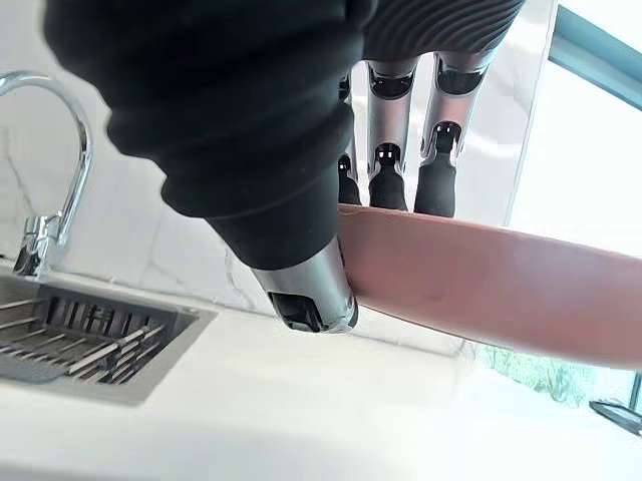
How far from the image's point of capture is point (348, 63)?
4.7cm

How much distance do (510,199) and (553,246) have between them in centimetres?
79.1

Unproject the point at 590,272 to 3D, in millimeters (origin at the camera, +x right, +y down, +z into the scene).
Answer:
(61, 4, 67)

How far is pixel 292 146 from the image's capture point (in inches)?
1.92

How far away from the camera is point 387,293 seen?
8.3cm

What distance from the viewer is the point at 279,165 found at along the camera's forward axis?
0.05m

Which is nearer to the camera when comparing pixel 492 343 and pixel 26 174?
pixel 492 343

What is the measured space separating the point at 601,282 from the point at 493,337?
0.084 feet

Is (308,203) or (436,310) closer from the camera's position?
(308,203)

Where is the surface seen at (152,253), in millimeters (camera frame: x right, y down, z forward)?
(-329, 0, 620)

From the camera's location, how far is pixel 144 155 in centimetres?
4.9

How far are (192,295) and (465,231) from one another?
643 millimetres

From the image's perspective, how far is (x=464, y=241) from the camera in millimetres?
75

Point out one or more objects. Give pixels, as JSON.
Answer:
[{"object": "curved faucet", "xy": [84, 140]}]

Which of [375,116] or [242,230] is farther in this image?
[375,116]

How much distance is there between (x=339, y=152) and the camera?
0.180ft

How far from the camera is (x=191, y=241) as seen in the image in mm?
627
